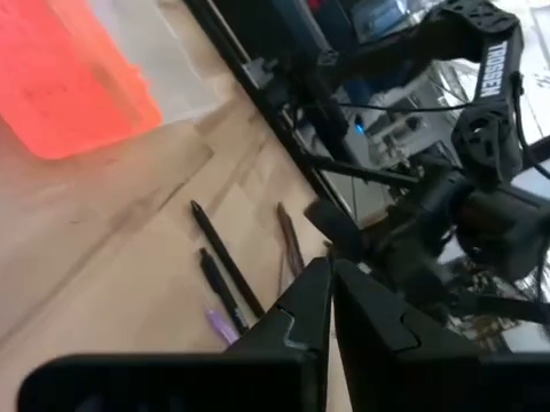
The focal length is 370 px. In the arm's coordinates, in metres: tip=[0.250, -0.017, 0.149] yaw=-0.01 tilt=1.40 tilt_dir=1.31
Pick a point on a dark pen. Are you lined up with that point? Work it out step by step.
Dark pen: pixel (209, 267)
Spot straight below the gripper: (30, 411)
Error right in the picture ≈ 0.071 m
Error up in the picture ≈ 0.141 m
Picture right, in the arm's axes = (cos(yaw), sin(yaw)) = (cos(-0.01), sin(-0.01)) = (1.000, -0.010)
Picture up, in the arm's axes = (-sin(yaw), cos(yaw)) = (0.010, 1.000)
Move = error right × picture right + error up × picture up = 0.071 × (1.000, -0.010) + 0.141 × (0.010, 1.000) = (0.072, 0.140) m
Goal = tip + move = (0.250, -0.017) + (0.072, 0.140) = (0.322, 0.123) m
Distance to move = √(0.072² + 0.140²) = 0.157 m
Lined up (within 0.02 m)? 0.157 ≥ 0.02, so no
